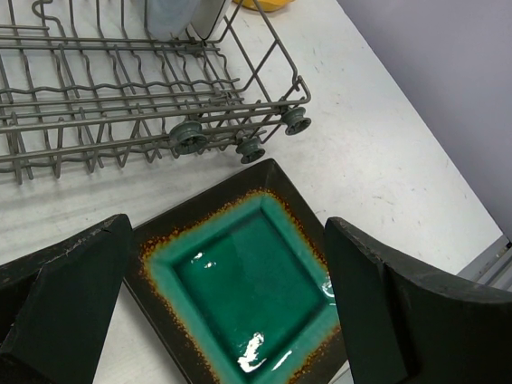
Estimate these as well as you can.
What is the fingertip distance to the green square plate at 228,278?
197 millimeters.
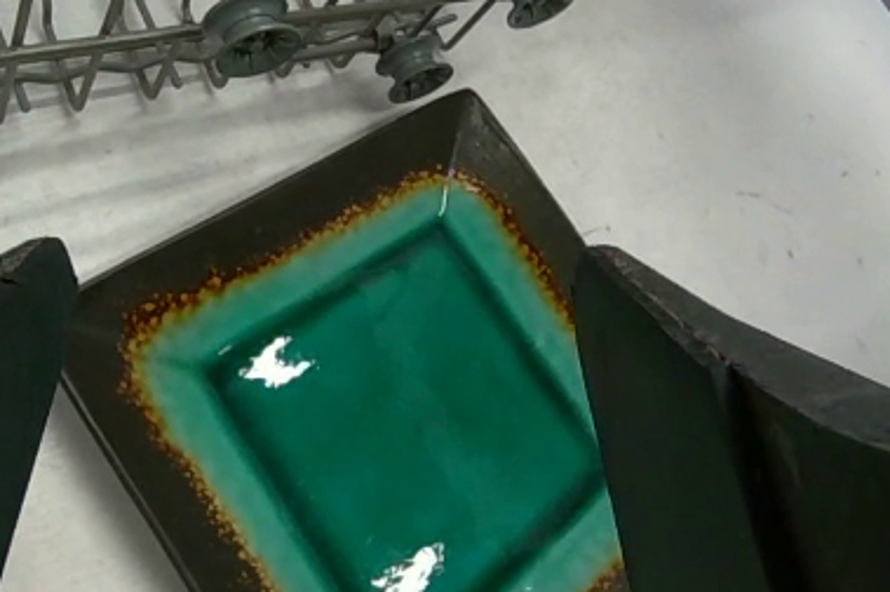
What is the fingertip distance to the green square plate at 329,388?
190 millimeters.
